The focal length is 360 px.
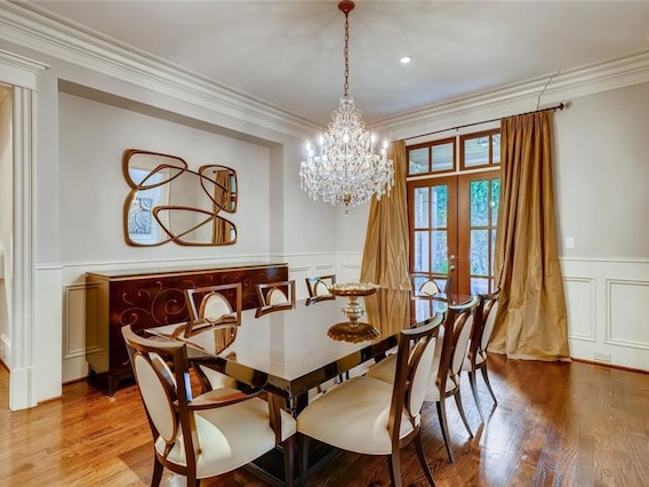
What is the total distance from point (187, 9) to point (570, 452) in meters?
3.74

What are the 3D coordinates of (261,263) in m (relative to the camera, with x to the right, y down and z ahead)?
(-0.83, 0.26, 4.80)

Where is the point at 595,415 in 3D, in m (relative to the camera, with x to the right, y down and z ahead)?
(1.87, 1.19, 2.46)

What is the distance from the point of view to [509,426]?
2328mm

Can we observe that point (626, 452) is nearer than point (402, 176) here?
Yes

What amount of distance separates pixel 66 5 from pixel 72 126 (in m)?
1.00

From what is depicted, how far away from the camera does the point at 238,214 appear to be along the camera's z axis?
461 cm

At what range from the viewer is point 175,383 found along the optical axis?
1.33m

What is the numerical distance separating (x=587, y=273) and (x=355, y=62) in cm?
306

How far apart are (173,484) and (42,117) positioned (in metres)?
2.74

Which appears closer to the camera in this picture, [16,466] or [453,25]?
[16,466]

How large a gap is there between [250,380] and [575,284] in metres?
3.57

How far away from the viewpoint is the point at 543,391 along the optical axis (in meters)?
2.88

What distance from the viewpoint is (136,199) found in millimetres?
3631

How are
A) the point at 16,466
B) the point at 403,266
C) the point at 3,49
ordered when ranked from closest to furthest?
the point at 16,466, the point at 3,49, the point at 403,266

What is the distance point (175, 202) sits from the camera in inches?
155

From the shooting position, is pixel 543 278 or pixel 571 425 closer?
pixel 571 425

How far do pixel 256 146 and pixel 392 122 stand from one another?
186cm

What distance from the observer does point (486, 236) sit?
423 cm

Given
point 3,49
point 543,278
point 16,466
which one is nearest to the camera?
point 16,466

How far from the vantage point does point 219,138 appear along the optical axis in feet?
14.4

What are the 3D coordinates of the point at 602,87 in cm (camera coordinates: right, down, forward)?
(270, -151, 345)

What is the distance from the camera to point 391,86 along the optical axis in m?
3.86
